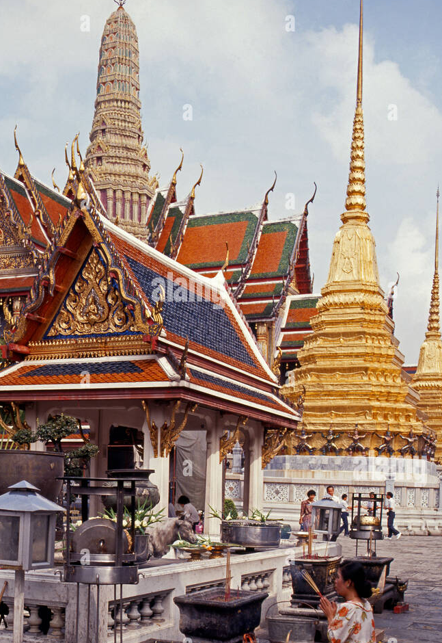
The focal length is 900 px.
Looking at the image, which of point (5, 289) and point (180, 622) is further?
point (5, 289)

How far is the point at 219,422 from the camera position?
14.8 meters

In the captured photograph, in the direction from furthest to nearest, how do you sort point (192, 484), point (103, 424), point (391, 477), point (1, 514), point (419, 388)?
point (419, 388) > point (391, 477) > point (192, 484) > point (103, 424) > point (1, 514)

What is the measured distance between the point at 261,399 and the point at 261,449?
1704 millimetres

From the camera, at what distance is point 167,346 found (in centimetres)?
1279

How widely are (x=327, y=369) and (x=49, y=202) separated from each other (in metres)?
12.6

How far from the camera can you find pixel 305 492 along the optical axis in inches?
1129

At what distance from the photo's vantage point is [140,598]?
7.96m

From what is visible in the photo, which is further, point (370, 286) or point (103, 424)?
point (370, 286)

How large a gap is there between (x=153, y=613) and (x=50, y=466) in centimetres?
196

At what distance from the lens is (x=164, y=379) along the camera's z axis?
39.6 ft

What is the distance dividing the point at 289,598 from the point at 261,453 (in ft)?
15.7

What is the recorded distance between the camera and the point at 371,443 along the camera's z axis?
1206 inches

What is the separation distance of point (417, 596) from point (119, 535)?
8547mm

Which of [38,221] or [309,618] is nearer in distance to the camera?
[309,618]

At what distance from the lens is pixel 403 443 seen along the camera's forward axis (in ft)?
101

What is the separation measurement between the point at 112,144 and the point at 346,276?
23.4m

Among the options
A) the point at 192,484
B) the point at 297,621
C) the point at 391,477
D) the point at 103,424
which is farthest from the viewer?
the point at 391,477

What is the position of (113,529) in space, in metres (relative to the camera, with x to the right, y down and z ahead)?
(-0.91, 1.76, 7.62)

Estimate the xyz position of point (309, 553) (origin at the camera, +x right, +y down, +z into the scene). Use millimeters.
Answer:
(1128, 2972, 11622)

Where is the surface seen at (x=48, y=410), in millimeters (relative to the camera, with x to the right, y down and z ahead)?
(-2613, 1338, 13576)

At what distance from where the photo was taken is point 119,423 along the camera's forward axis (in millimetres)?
14705

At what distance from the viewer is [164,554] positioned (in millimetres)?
9887
